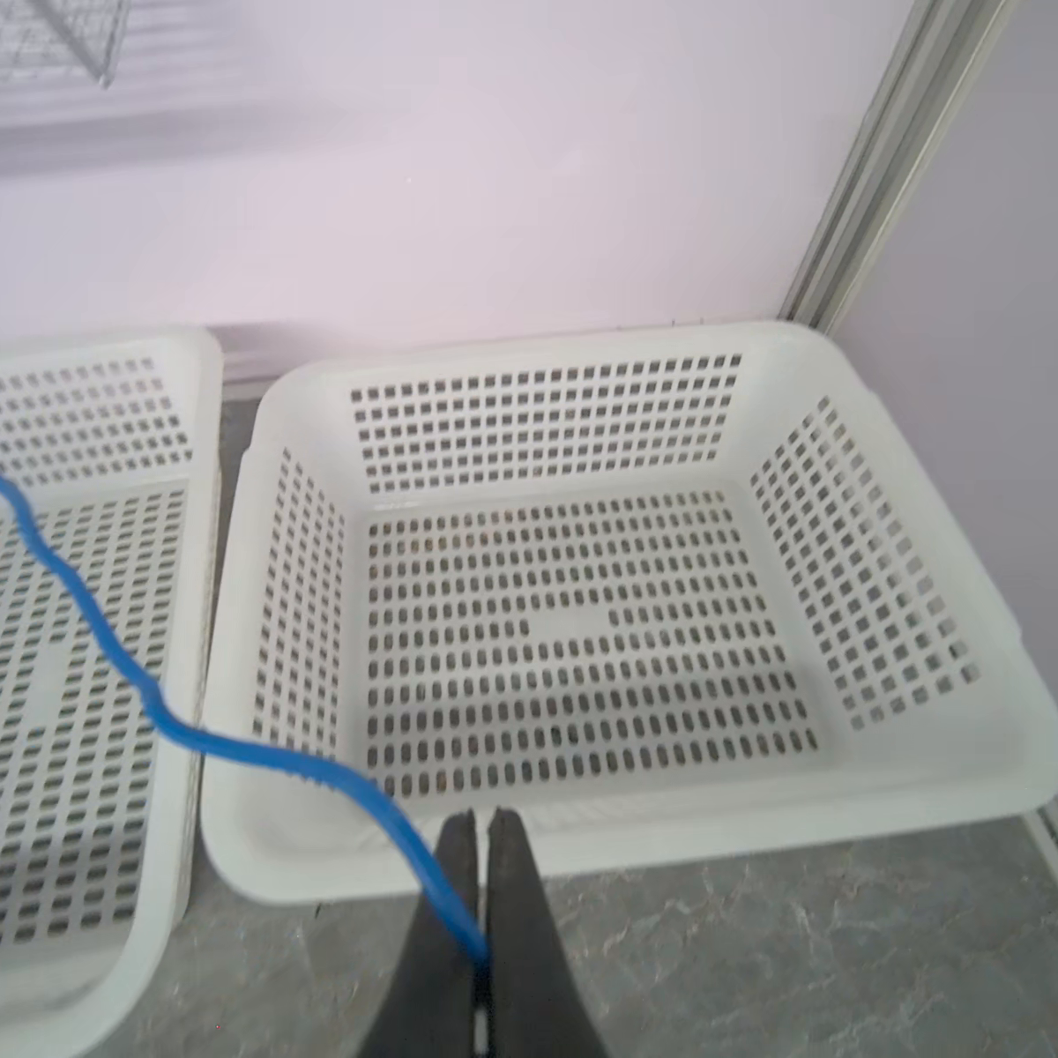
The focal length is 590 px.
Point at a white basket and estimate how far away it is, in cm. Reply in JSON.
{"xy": [617, 597], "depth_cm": 37.6}
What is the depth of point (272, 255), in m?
0.444
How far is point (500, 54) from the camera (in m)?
0.363
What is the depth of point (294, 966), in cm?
28.5
